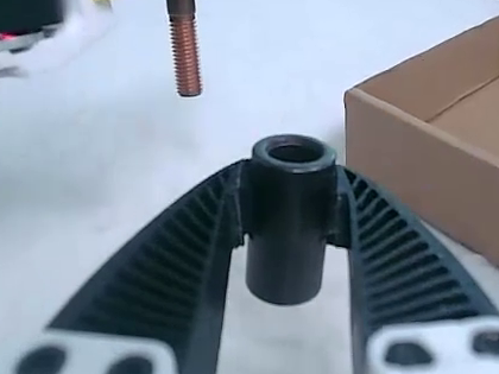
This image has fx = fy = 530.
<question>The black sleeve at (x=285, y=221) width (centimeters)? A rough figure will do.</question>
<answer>Around 2cm</answer>
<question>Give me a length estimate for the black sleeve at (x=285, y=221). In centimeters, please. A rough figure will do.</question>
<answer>Around 4cm</answer>
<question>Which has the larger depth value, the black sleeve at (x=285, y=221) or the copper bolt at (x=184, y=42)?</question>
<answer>The copper bolt</answer>
